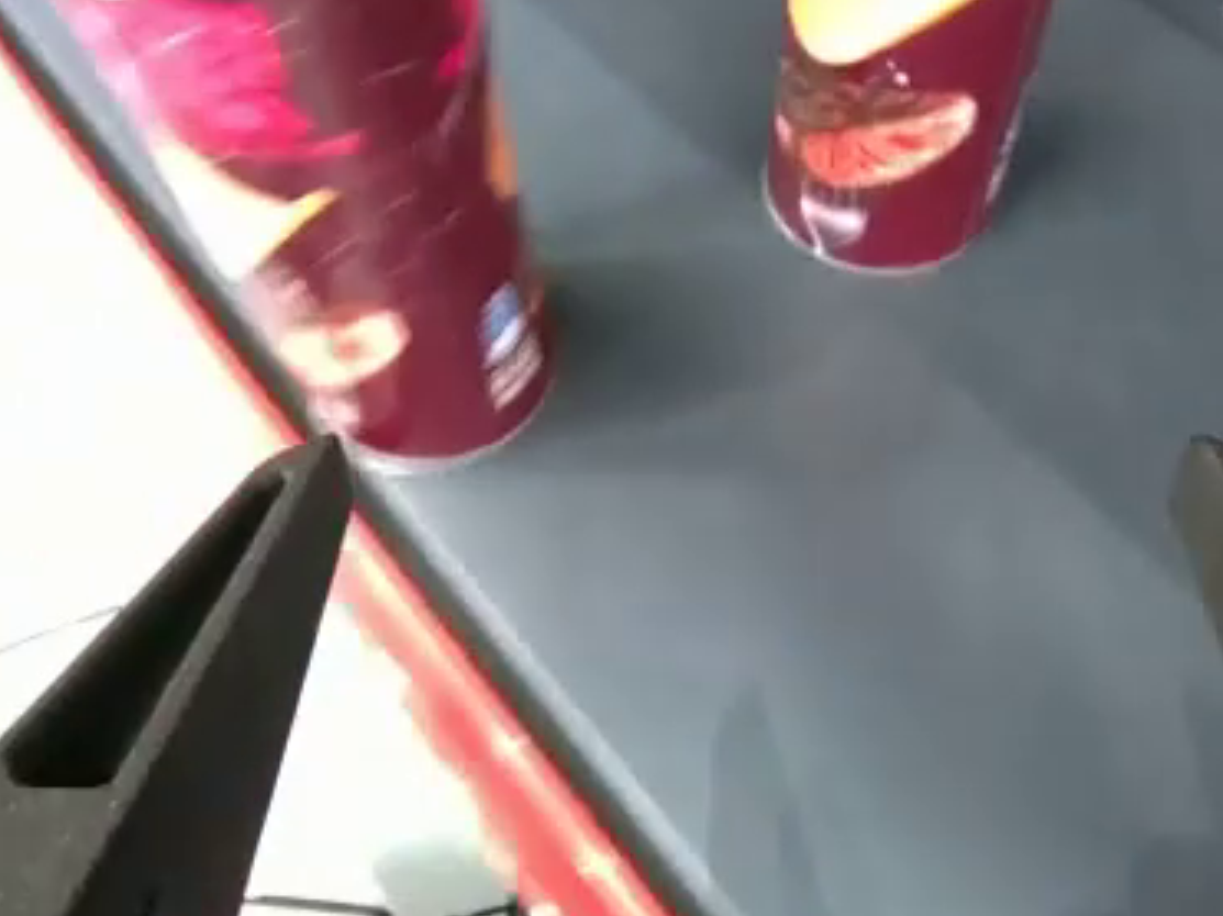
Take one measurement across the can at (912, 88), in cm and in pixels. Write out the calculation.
True span ≈ 5.6 cm
Opposite edges: (779, 75), (1018, 99)
Apparent span = √((1018 − 779)² + (99 − 75)²) = 240 px
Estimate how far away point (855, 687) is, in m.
0.25
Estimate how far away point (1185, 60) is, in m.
0.34
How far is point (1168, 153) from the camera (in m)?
0.32
